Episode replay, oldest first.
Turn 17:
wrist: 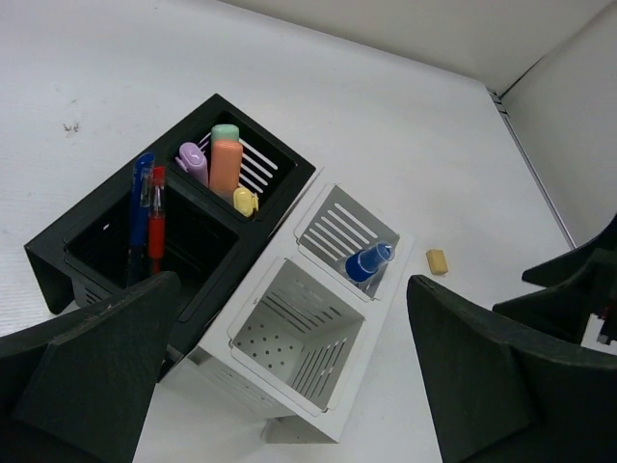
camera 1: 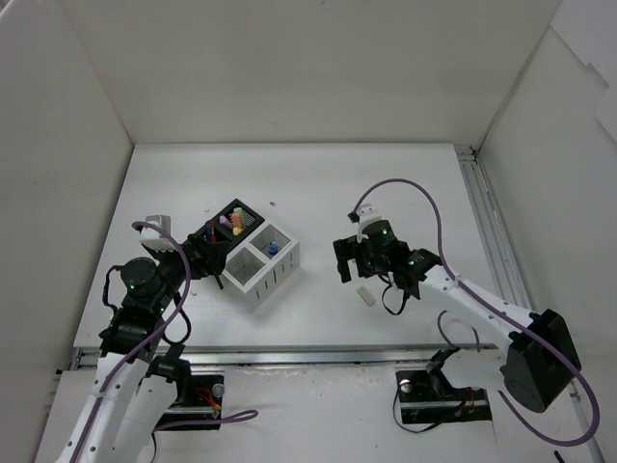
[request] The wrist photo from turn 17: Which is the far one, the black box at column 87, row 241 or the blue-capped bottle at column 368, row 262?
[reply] blue-capped bottle
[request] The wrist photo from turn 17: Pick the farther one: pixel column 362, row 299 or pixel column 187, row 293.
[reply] pixel column 187, row 293
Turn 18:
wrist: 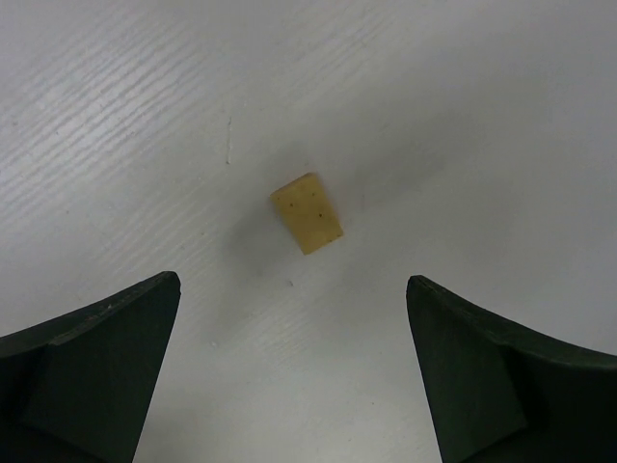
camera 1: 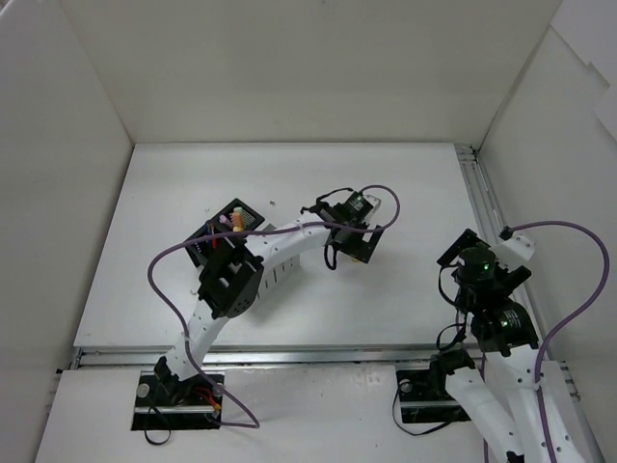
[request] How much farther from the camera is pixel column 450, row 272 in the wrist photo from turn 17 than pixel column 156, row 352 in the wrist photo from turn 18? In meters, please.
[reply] 0.400
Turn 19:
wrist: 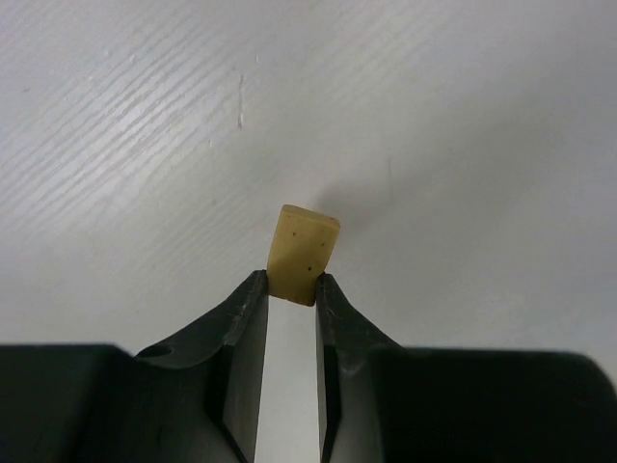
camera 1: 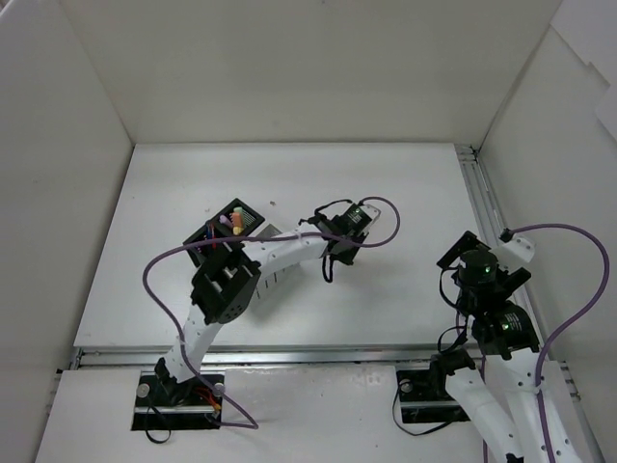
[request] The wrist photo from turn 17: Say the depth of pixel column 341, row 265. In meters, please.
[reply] 0.314
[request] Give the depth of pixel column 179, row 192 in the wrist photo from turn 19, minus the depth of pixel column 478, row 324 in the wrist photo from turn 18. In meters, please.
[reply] 0.075
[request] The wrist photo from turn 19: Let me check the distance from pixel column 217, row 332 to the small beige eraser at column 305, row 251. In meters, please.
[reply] 0.056
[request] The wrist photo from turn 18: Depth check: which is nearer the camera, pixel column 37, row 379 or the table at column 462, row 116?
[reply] pixel column 37, row 379
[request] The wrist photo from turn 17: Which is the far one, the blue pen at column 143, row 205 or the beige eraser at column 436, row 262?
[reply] beige eraser
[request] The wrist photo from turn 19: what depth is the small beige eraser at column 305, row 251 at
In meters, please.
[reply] 0.136
